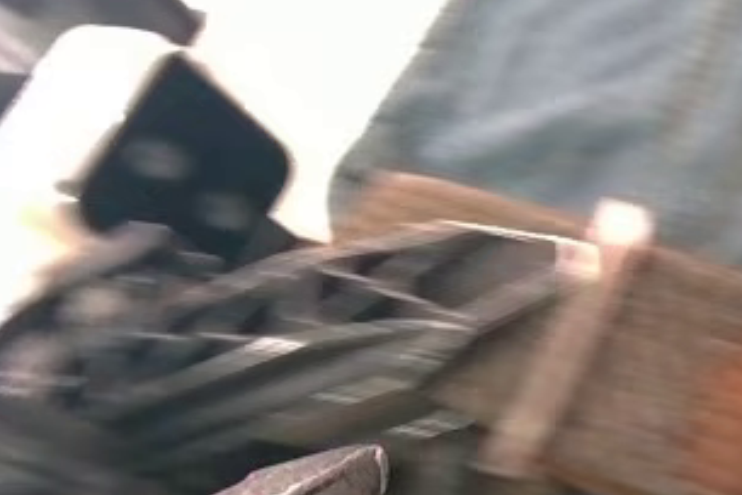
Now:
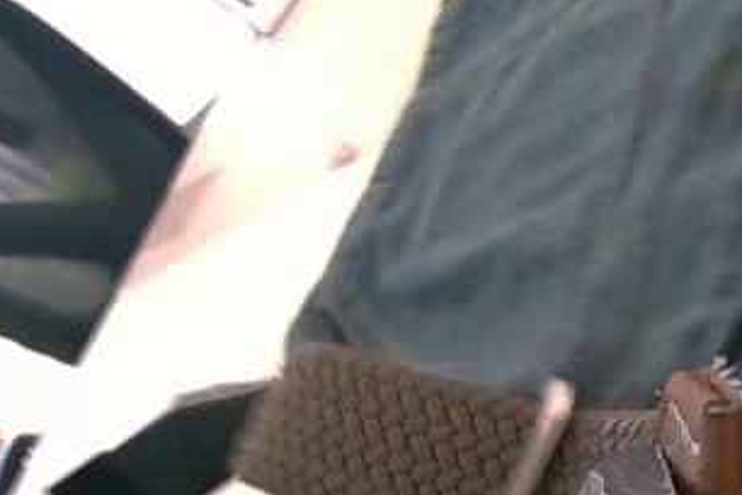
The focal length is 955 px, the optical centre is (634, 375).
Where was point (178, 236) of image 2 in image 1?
hidden
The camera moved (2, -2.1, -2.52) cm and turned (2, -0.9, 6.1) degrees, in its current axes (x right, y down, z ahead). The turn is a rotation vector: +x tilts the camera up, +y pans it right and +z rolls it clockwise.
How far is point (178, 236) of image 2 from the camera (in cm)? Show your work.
Same point in image 1: hidden, so can't triangulate
Depth: about 70.8 cm
